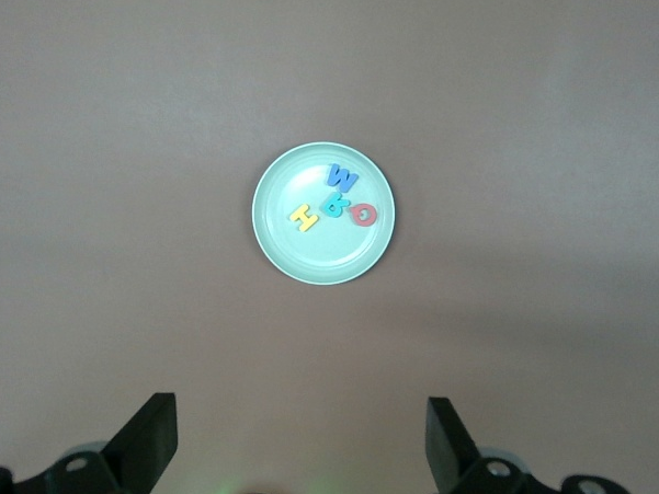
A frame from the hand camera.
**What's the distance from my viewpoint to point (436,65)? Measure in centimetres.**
Roughly 58.1 cm.

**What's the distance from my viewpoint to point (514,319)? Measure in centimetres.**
Roughly 63.0 cm.

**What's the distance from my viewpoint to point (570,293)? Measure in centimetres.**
Roughly 62.0 cm.

